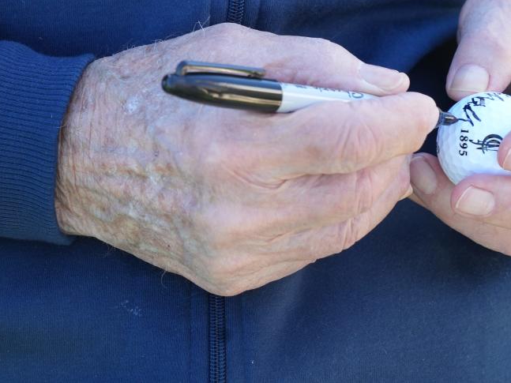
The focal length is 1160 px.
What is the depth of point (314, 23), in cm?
59.1
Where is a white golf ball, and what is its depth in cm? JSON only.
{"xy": [479, 134], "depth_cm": 53.0}
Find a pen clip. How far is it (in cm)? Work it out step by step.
Position in the image: (218, 69)
Edge pixels: (176, 66), (265, 73)
Apparent size = √((265 − 176)² + (73 − 66)²) = 89 px
True size ≈ 3.4 cm
Distance = focal length × true size / apparent size = 1160 × 3.4 / 89 = 44.3 cm
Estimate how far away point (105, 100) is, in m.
0.510
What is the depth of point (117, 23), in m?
0.547
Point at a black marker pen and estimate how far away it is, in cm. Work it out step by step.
Position in the image: (251, 89)
Edge pixels: (163, 77), (455, 118)
Apparent size = √((455 − 163)² + (118 − 77)²) = 295 px
True size ≈ 11.4 cm
Distance = focal length × true size / apparent size = 1160 × 11.4 / 295 = 44.8 cm
